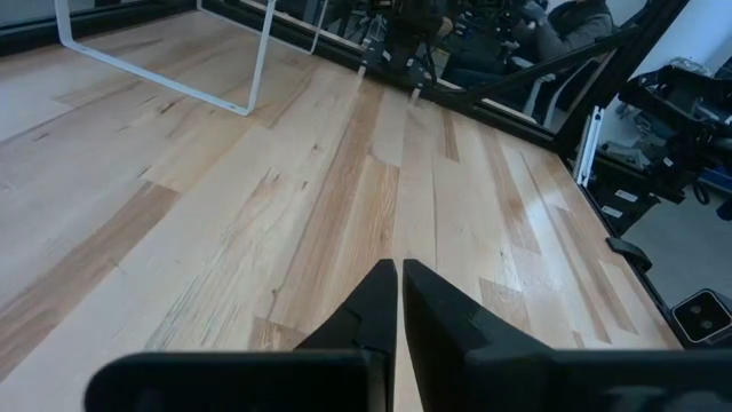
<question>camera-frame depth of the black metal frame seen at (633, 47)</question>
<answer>Roughly 60.7 centimeters from the viewpoint.</answer>
